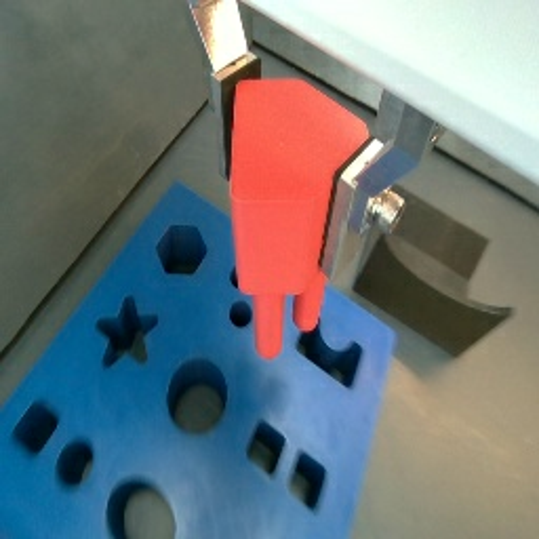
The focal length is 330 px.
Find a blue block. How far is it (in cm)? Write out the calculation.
Pixel: (287, 451)
Edges: (38, 362), (388, 362)
Span in the image = 388 - 38 = 350 px
Actual span: about 26.5 cm
Distance = focal length * actual span / span in the image = 330 * 26.5 / 350 = 25.0 cm
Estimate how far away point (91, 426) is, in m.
0.221
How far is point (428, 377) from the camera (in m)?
0.325
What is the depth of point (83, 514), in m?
0.200
